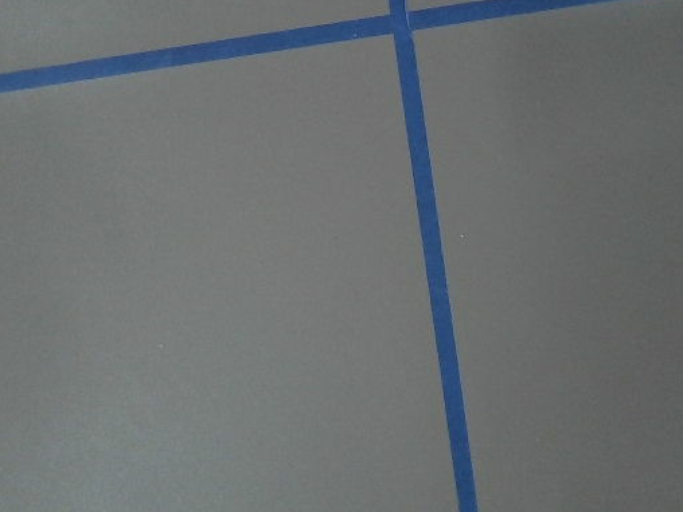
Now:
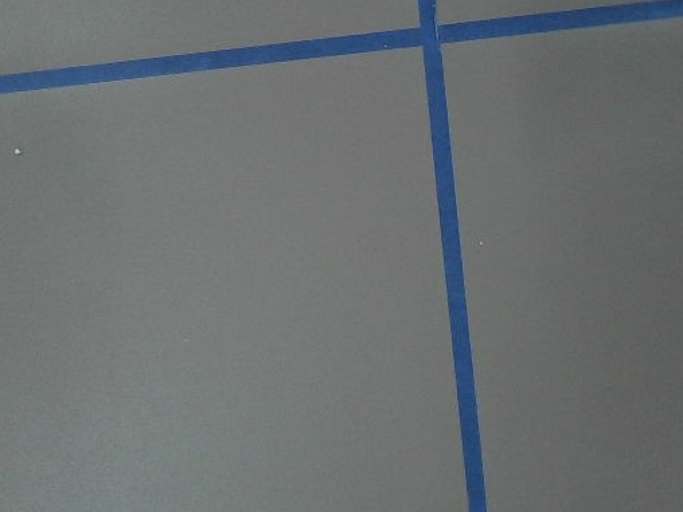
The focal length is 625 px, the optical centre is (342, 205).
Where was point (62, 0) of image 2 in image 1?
[18, 0]
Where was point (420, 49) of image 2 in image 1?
[391, 36]
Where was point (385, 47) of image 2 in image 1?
[354, 36]
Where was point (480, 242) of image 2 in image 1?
[460, 235]
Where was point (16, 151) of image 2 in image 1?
out of view
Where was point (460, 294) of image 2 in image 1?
[442, 290]
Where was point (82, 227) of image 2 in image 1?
[49, 235]
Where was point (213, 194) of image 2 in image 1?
[182, 195]
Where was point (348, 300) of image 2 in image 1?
[327, 300]
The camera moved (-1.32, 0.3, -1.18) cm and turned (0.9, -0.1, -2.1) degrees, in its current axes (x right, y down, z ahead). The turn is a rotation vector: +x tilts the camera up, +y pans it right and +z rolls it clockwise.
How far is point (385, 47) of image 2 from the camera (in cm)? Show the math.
Match in image 1: (354, 36)
Lens distortion: small
Corrected for the turn = (354, 36) rotated by (-0.9, 0.1, 2.1) degrees = (361, 47)
Shift in x = 361 - 385 = -24 px
Pixels from centre = 361 - 342 = 19 px
Depth = (focal length * move right - pixels from centre * move ahead) / shift = (625 * (-1.32) - 19 * (-1.18)) / (-24) = (-825 - (-22.42)) / (-24) = -802.58 / (-24) = 33.4 cm
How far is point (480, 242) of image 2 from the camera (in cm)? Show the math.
Match in image 1: (460, 235)
Lens distortion: small
Corrected for the turn = (460, 235) rotated by (-0.9, 0.1, 2.1) degrees = (460, 249)
Shift in x = 460 - 480 = -20 px
Pixels from centre = 460 - 342 = 118 px
Depth = (focal length * move right - pixels from centre * move ahead) / shift = (625 * (-1.32) - 118 * (-1.18)) / (-20) = (-825 - (-139.24)) / (-20) = -685.76 / (-20) = 34.3 cm
